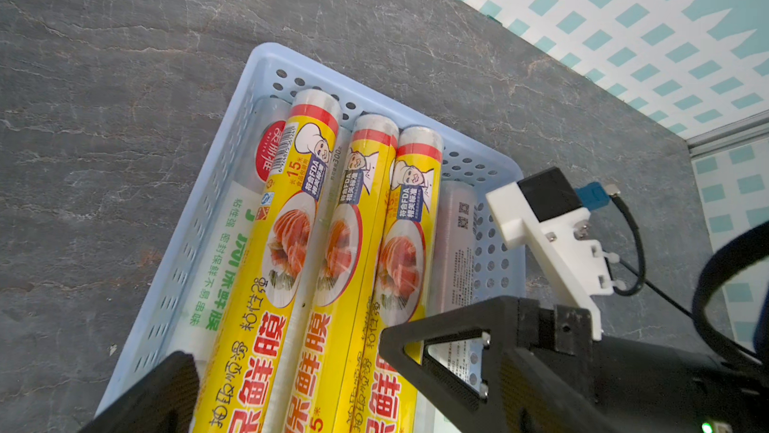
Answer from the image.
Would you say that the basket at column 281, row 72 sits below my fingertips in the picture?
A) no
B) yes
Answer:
A)
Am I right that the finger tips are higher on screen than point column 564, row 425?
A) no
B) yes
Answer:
B)
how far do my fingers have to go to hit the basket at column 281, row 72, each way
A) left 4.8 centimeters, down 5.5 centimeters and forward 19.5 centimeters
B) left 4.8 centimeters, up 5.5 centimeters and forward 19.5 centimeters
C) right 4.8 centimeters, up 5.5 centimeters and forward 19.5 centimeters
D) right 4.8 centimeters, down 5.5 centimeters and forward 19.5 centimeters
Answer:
B)
